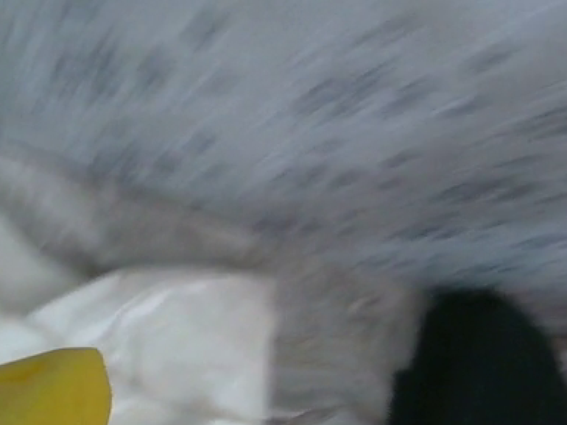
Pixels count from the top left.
| the spot at (315, 225) camera depth | 360 mm. |
| viewer distance to the off-white shirt at pixel (149, 361) | 307 mm. |
| the black shirt at pixel (488, 419) camera range | 495 mm. |
| the spot at (170, 337) camera depth | 306 mm. |
| measured depth of the spot at (237, 415) | 326 mm. |
| depth of the spot at (522, 93) | 188 mm. |
